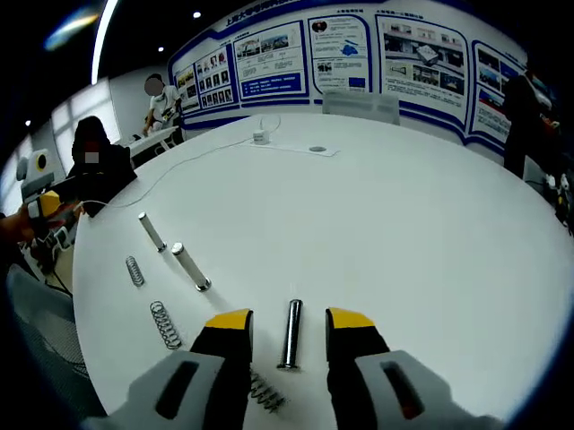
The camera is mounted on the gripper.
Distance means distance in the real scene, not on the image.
The straight-line distance between the point at x=332, y=302 and the point at x=340, y=137 is 49.8 cm.
Of the two, the point at x=438, y=194 and the point at x=340, y=137, the farther is the point at x=340, y=137.
Between the point at x=345, y=211 and the point at x=305, y=239, the greater distance from the camera belongs to the point at x=345, y=211.
